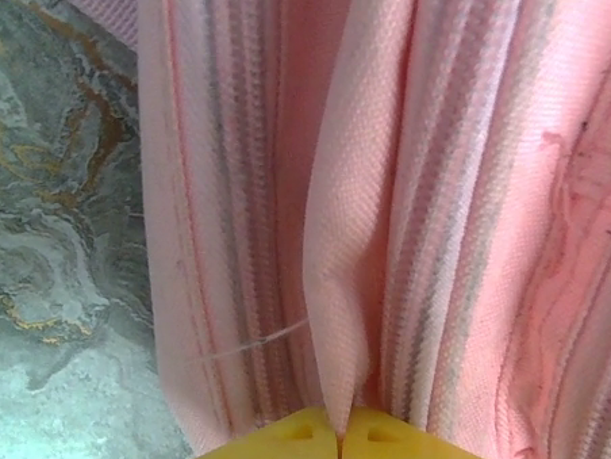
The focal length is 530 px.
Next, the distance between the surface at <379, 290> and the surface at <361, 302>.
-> 0.4cm
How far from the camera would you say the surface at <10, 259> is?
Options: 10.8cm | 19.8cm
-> 10.8cm
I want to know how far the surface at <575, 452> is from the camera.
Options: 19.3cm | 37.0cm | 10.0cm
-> 10.0cm
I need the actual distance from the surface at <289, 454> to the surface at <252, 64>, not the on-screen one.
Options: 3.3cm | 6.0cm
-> 6.0cm
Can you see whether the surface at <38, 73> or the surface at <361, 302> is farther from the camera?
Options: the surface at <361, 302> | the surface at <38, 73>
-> the surface at <38, 73>
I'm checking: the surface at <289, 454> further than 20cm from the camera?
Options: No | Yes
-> No
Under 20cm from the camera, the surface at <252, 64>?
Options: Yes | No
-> Yes
